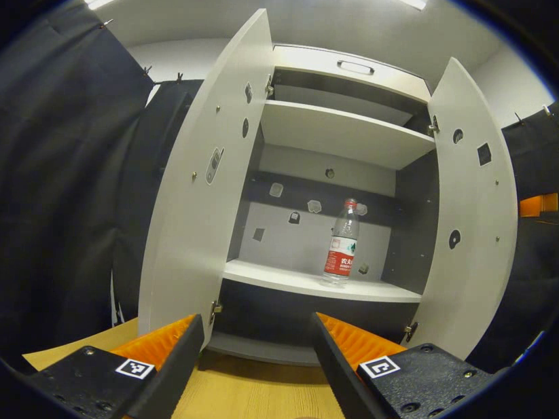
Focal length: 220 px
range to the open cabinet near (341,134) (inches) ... 22.4
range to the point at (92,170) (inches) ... 24.4
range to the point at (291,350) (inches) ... 19.1
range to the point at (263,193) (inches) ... 27.8
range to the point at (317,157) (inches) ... 28.6
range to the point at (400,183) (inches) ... 26.6
